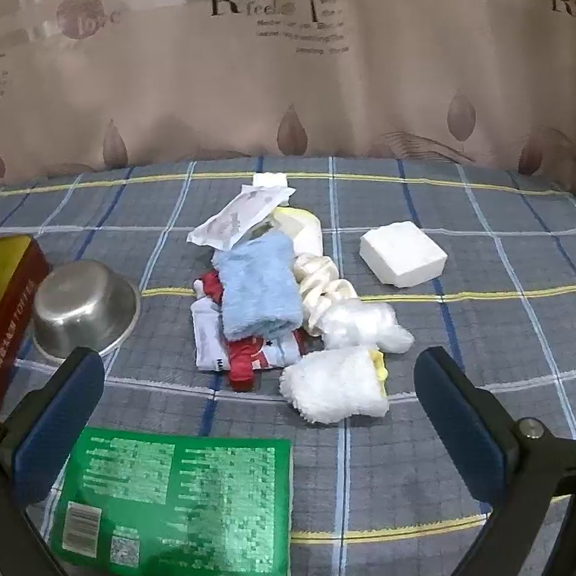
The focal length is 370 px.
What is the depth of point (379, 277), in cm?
36.1
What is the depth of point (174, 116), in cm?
52.2
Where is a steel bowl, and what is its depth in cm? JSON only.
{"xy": [86, 305], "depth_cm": 31.2}
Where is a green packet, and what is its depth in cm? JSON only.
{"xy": [196, 513], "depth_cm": 15.1}
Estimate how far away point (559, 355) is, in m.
0.258
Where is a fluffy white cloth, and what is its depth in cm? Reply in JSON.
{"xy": [330, 386], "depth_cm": 23.7}
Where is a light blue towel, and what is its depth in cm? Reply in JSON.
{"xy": [260, 291], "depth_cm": 28.7}
